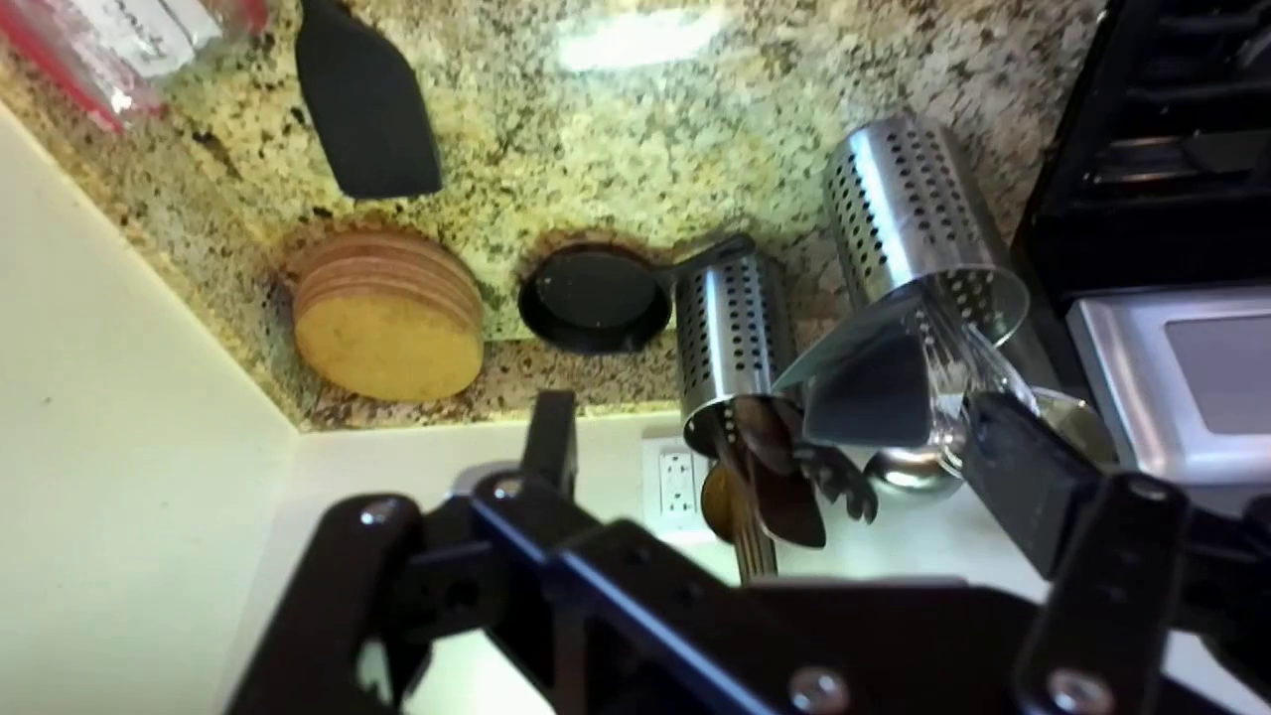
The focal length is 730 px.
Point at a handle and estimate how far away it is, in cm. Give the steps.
Pixel: (735, 246)
Endpoints: (658, 280), (753, 239)
Size in the image = sqrt((753 - 658)**2 + (280 - 239)**2) = 103 px
Actual size ~ 10.4 cm
Distance = focal length * actual size / size in the image = 730 * 10.4 / 103 = 73.7 cm
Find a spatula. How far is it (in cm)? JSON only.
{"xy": [359, 85], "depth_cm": 57.2}
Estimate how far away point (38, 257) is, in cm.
51.6
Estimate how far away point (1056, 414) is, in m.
0.54
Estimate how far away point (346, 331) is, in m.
0.71
